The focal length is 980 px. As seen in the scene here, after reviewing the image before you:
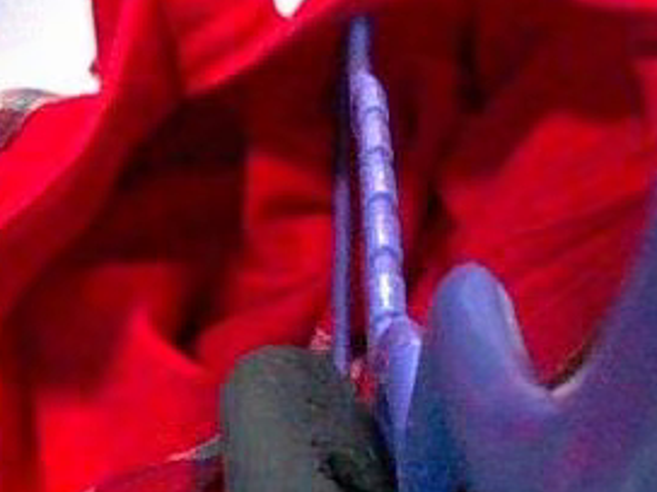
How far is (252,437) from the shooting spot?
77mm

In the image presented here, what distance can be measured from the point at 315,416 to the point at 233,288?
0.474ft

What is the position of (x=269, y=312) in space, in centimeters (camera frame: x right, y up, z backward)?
(-1.3, -1.5, -22.0)

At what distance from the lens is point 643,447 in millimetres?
64

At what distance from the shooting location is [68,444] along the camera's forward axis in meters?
0.21

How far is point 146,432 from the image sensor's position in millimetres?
208

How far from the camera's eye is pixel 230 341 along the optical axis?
0.715 ft

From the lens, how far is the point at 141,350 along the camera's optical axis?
20.8 centimetres

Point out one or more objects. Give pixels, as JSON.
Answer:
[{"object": "purple hanger", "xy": [370, 252]}]

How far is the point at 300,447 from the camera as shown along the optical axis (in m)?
0.07

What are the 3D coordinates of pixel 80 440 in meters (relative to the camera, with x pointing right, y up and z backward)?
(-0.054, -0.043, -0.211)

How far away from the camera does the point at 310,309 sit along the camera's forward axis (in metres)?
0.22
